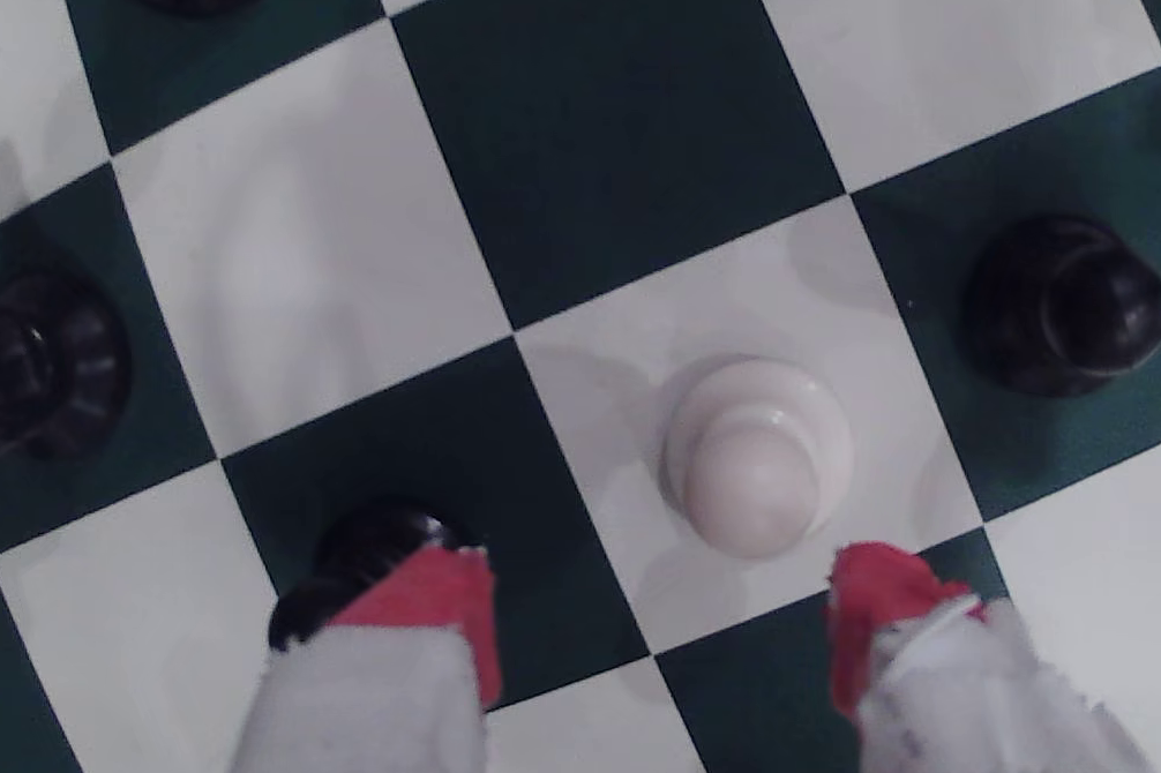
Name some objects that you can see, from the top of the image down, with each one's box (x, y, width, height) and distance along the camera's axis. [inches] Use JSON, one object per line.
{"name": "white chess piece", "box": [662, 359, 192, 199], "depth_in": 5.5}
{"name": "black chess pawn", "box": [268, 498, 204, 152], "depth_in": 5.6}

